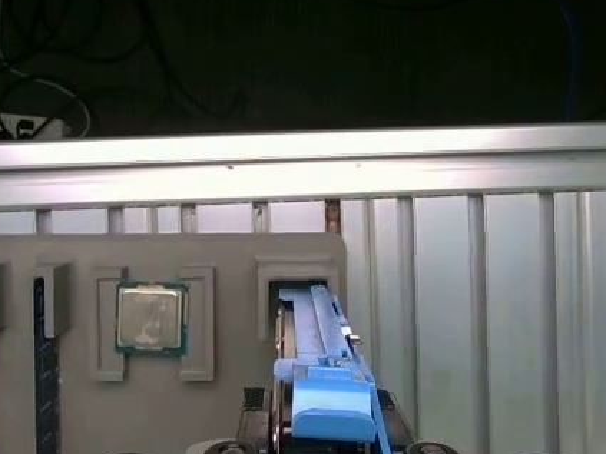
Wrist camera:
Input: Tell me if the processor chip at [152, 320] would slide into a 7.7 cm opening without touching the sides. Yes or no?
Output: Yes
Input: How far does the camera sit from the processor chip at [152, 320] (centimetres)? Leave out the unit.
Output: 29.3
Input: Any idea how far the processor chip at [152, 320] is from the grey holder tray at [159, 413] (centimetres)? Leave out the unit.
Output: 5.5
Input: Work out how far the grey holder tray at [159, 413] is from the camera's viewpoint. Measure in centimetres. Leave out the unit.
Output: 30.6
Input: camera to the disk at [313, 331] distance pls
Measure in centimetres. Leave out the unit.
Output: 19.5
